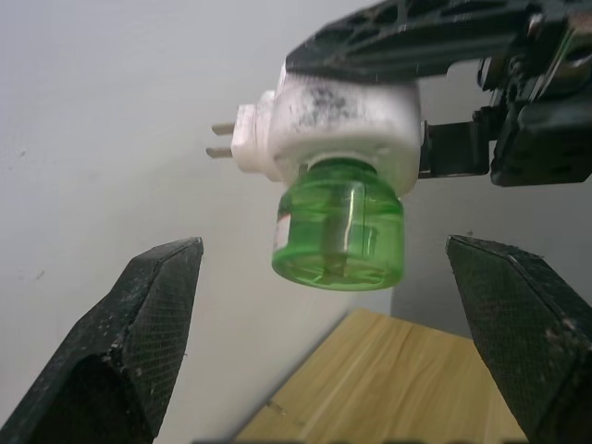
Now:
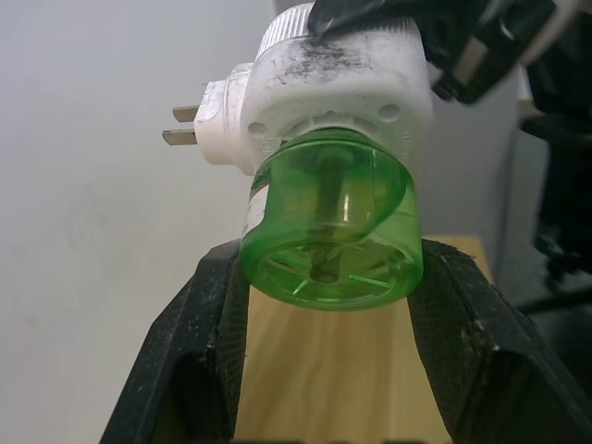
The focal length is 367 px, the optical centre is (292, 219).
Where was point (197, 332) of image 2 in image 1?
on the gripper
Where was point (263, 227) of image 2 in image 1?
moved
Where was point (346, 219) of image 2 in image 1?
moved
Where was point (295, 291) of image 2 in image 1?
on the gripper
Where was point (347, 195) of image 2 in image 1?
moved
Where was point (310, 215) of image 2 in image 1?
moved
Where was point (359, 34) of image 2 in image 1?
moved
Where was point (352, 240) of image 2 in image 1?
moved
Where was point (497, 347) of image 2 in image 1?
on the gripper
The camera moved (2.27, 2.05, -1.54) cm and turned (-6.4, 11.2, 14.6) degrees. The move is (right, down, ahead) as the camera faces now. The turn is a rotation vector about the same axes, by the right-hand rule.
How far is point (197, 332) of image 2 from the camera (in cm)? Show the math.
Match in image 1: it moves with the camera, so can't triangulate
Estimated depth: about 6.1 cm
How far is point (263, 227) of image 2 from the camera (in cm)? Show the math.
Match in image 1: it moved, so can't triangulate
Estimated depth: about 7.5 cm
